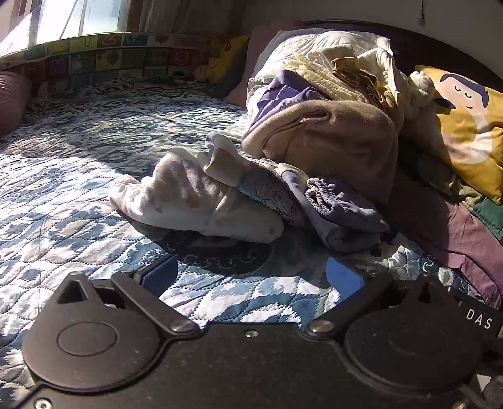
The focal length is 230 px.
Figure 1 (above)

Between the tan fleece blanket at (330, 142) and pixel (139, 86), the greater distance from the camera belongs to pixel (139, 86).
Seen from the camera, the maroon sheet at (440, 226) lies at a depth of 375 millimetres.
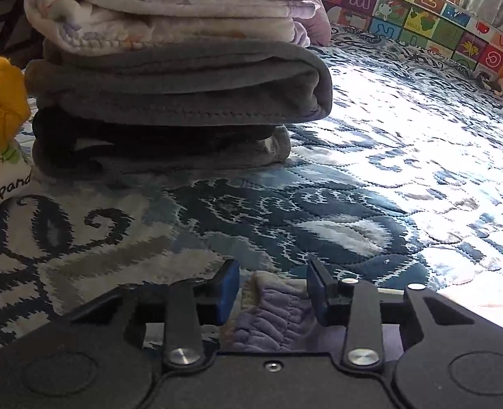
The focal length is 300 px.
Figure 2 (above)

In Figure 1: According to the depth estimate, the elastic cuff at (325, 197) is 358 millimetres from the camera.
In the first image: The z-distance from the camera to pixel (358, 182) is 434 millimetres.
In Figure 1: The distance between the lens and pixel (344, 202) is 349 millimetres.
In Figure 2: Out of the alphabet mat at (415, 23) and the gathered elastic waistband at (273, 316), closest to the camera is the gathered elastic waistband.
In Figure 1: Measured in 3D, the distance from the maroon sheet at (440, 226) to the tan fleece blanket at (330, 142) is 302 millimetres.
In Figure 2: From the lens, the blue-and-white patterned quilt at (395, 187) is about 294 millimetres away.
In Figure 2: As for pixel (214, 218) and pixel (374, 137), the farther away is pixel (374, 137).
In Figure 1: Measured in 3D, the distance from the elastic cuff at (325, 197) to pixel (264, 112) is 240 millimetres.
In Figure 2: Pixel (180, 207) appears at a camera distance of 221 millimetres.
